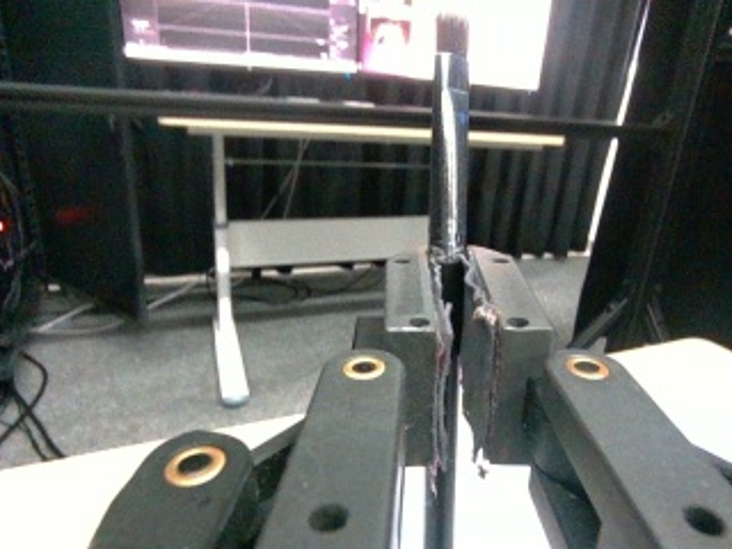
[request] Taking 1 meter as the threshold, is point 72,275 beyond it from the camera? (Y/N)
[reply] Y
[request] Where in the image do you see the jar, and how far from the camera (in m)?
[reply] I don't see any jar in this image.
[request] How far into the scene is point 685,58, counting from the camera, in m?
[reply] 1.19 meters
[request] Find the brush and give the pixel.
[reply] 447,138
